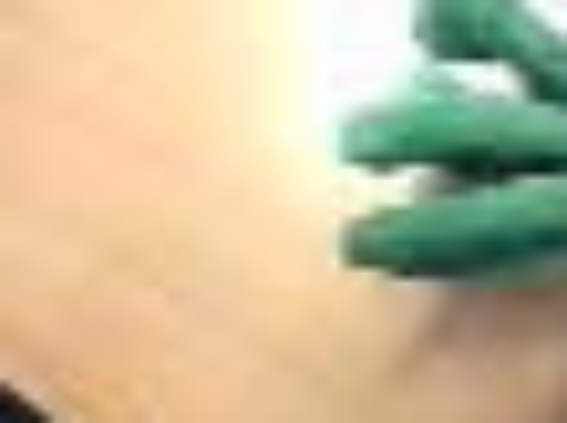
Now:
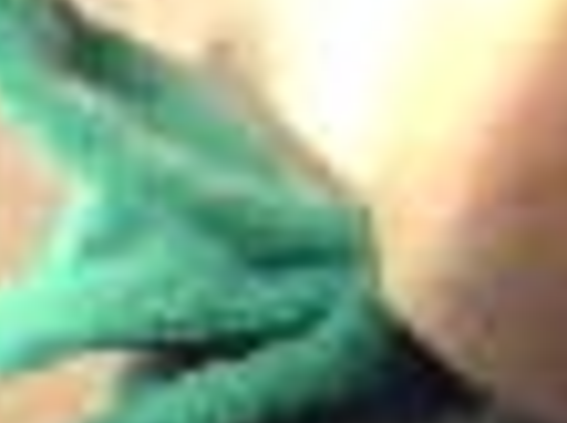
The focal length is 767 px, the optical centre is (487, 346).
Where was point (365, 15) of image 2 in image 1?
out of view
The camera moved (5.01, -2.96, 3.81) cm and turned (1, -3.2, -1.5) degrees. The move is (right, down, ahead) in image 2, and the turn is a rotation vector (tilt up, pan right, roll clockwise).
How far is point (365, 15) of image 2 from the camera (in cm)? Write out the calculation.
In image 1: out of view, so can't triangulate
Estimated depth ≈ 10.5 cm
